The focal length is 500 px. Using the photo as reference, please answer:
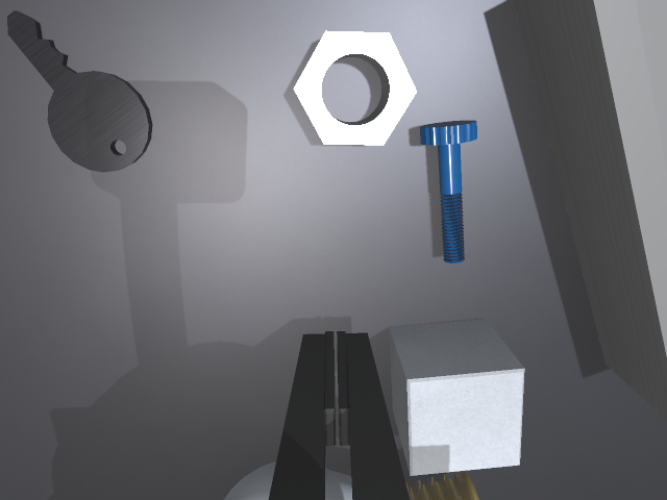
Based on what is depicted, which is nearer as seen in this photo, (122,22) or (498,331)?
(122,22)

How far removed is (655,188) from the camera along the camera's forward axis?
0.107 metres

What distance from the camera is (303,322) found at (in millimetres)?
151

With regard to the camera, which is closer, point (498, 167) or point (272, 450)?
point (498, 167)

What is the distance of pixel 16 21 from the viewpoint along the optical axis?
12.0cm

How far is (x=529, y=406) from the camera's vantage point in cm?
16.5

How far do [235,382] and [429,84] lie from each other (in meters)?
0.106

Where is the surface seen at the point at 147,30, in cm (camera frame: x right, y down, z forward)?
(-4.7, -5.5, 12.5)

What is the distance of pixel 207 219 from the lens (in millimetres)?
140

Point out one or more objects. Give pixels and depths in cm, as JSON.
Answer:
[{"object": "nut", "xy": [387, 72], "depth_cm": 11.8}, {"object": "cube", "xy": [455, 397], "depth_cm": 12.7}, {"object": "key", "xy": [85, 104], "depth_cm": 12.6}, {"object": "bolt", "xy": [450, 179], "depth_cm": 13.0}]

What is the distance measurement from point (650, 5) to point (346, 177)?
8.8 centimetres

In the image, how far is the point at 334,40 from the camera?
0.115m

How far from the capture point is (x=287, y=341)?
0.153 meters

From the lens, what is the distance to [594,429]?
16.9cm

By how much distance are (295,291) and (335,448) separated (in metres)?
0.058

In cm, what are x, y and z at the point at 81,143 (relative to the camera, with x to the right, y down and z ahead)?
(-6.5, -2.8, 12.9)

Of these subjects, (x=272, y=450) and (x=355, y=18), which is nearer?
(x=355, y=18)

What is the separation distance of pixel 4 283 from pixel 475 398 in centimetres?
13.5
